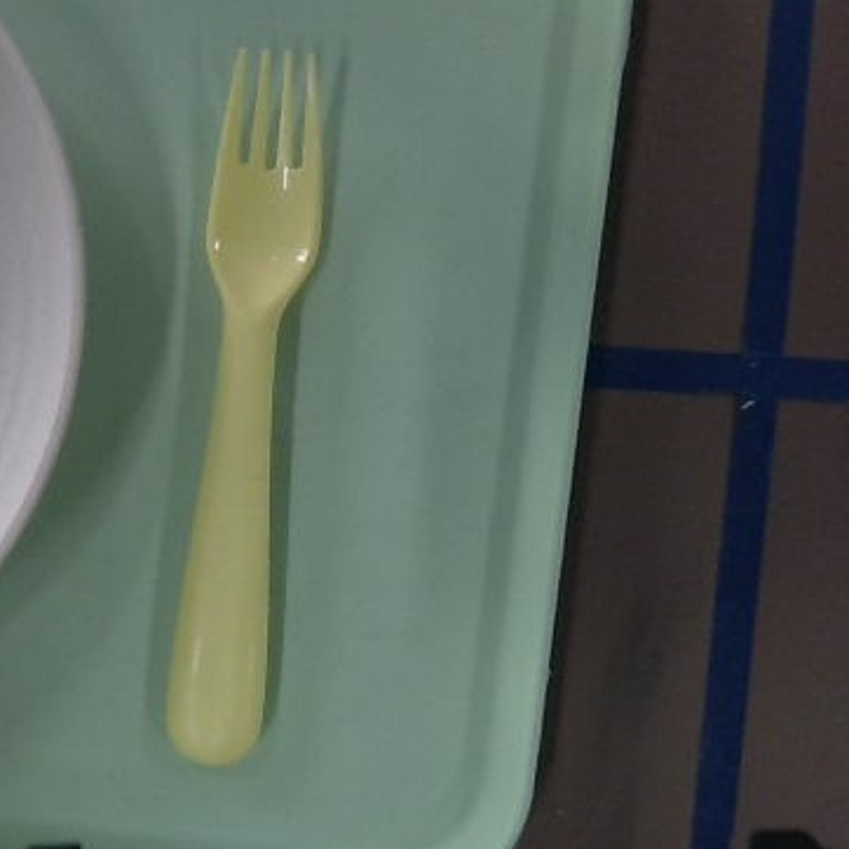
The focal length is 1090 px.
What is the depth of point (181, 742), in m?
0.246
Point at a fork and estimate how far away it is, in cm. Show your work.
Pixel: (268, 184)
Edges: (218, 766), (274, 104)
Span in the image = sqrt((274 - 218)^2 + (766 - 104)^2) = 664 px
Real span: about 15.0 cm
Distance from the camera = focal length * real span / span in the image = 1090 * 15.0 / 664 = 24.6 cm
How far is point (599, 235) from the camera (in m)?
0.246
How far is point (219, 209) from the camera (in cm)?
24.4
